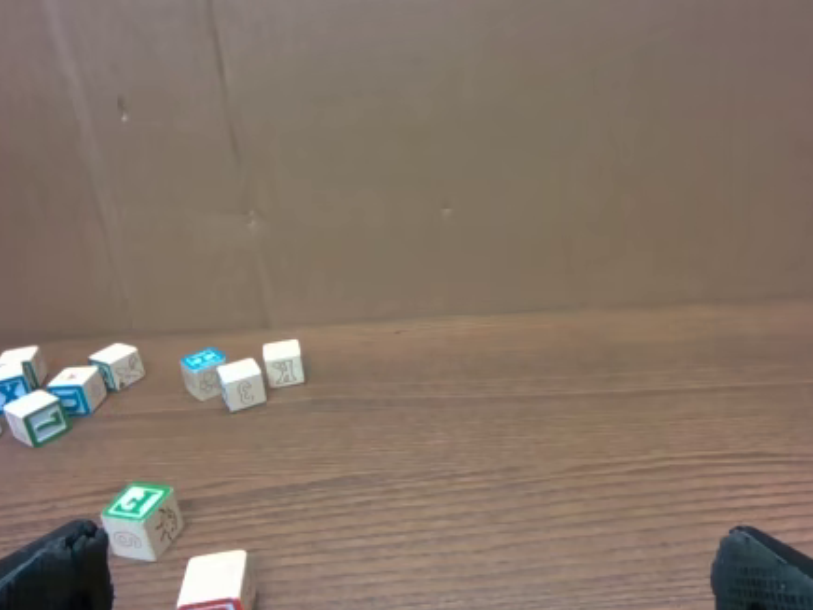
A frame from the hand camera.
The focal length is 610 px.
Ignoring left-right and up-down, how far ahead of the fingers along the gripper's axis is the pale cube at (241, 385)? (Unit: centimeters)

34.9

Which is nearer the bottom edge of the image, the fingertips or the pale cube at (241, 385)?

the fingertips

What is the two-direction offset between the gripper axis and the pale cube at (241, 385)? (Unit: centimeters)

left 14.9, down 16.6

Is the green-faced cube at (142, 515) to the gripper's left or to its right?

left

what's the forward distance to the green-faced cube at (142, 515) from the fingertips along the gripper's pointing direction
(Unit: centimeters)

19.3

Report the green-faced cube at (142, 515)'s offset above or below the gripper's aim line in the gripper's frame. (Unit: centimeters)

down 16.3

